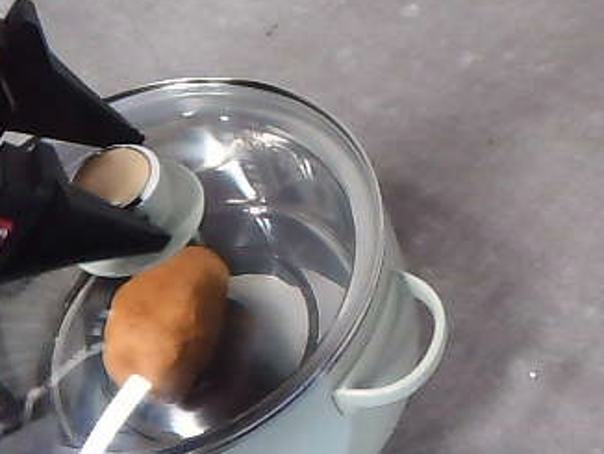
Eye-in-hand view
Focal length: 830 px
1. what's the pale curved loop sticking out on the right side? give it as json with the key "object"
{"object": "pot handle"}
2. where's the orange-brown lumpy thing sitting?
in the pot
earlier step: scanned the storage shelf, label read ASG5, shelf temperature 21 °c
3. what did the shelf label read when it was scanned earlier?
ASG5
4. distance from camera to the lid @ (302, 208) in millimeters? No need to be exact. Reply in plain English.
The distance between the camera and the lid @ (302, 208) comes out to 490 millimeters.
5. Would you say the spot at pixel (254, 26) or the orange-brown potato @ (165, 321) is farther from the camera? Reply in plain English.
Between the orange-brown potato @ (165, 321) and the spot at pixel (254, 26), the one that lies farther from the camera is the spot at pixel (254, 26).
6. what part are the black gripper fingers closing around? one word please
knob
